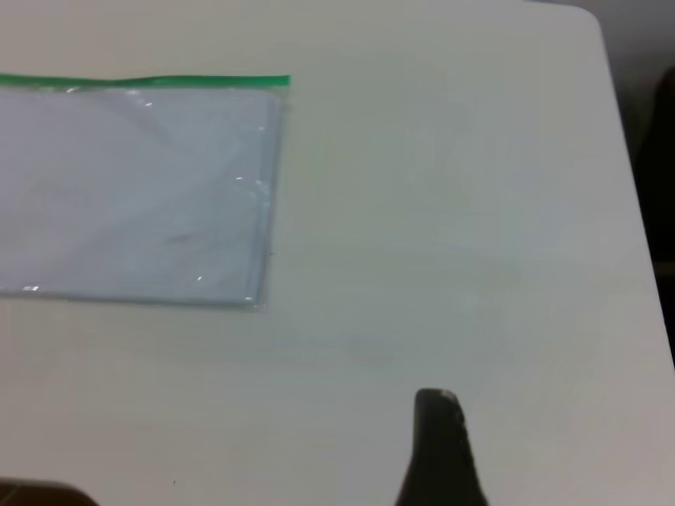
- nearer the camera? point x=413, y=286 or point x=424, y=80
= point x=413, y=286
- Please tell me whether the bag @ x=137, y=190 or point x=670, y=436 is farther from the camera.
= bag @ x=137, y=190
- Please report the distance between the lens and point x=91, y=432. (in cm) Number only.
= 43.3
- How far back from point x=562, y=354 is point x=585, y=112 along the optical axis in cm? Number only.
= 13.1
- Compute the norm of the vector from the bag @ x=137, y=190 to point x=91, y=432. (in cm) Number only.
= 20.4
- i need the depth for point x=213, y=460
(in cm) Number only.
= 42.7
